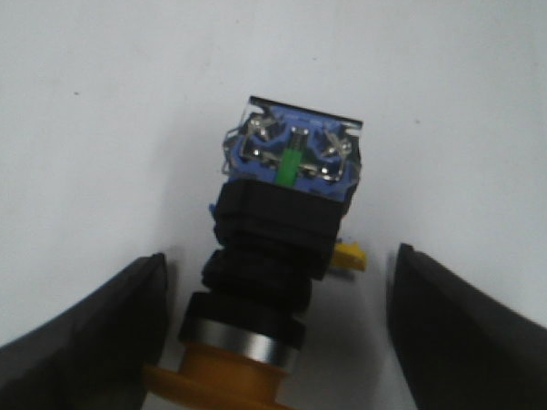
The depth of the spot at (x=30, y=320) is 135 mm.
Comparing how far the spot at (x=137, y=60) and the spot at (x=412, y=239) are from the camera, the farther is the spot at (x=137, y=60).
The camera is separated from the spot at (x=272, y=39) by 165 mm.
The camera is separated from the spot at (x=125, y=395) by 95 mm.
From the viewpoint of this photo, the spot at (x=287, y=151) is 113 mm away.
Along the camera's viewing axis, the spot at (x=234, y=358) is 94 mm out.
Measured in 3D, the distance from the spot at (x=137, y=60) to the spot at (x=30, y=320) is 95 mm.
